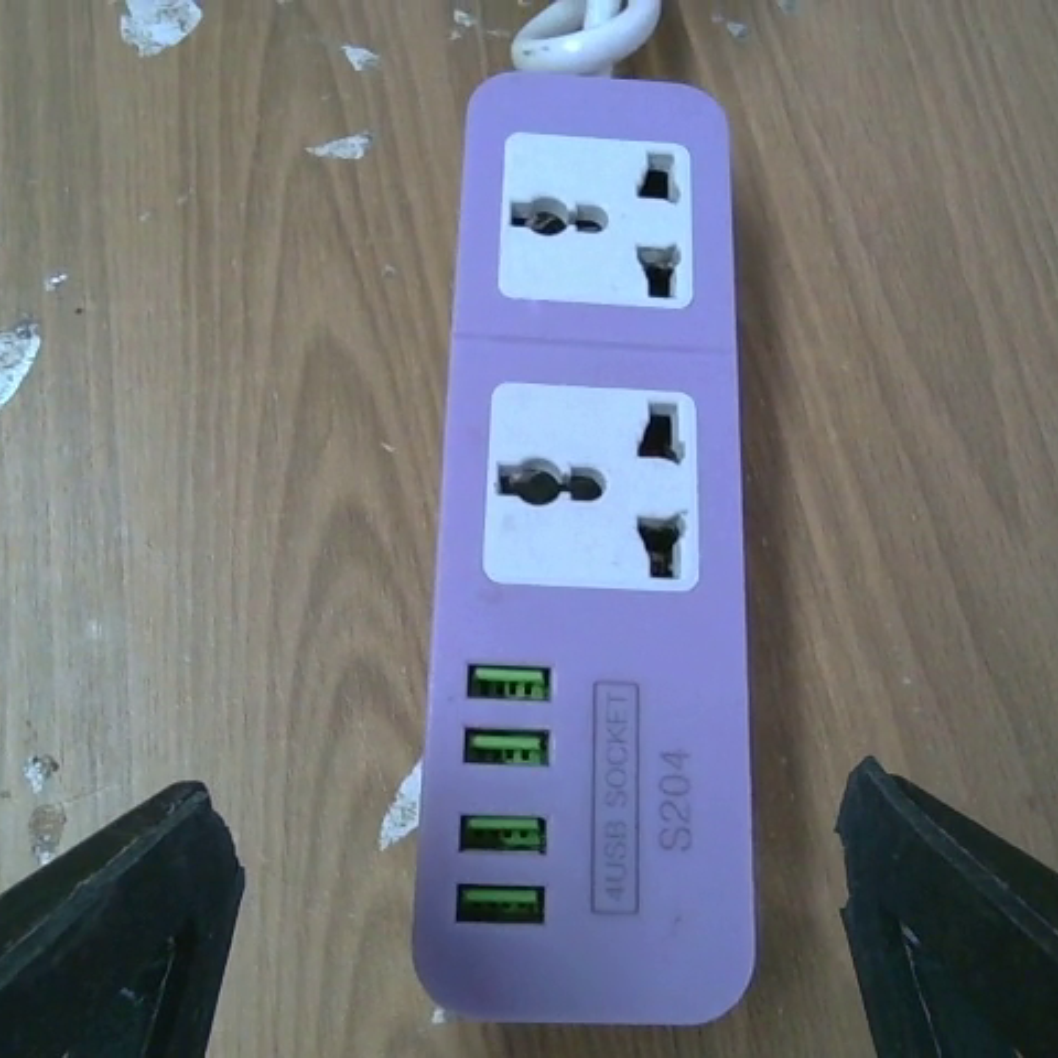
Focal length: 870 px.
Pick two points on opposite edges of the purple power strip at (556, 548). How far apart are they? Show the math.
Physical size ~ 4.7 cm
Endpoints: (439, 548), (741, 548)
Apparent size = 741 - 439 = 302 px
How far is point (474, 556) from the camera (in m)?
0.133
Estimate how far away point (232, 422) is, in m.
0.169
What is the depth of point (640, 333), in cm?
14.6
